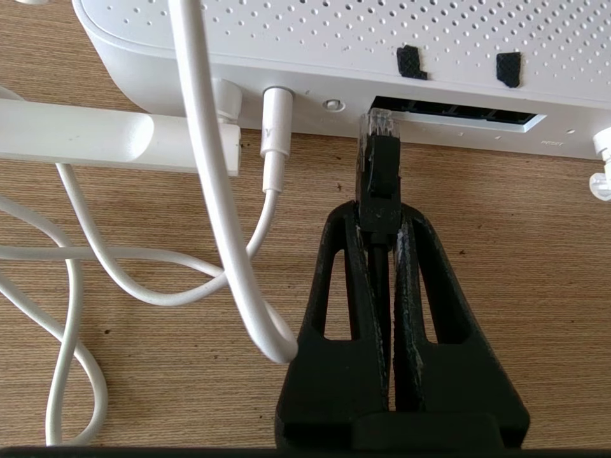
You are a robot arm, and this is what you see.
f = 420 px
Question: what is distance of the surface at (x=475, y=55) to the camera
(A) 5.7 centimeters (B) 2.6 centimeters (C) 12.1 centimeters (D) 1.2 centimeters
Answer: C

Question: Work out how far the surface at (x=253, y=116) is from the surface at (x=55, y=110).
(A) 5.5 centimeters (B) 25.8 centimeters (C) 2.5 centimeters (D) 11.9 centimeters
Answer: A

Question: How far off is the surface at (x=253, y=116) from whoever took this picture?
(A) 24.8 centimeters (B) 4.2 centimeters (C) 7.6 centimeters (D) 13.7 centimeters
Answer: D

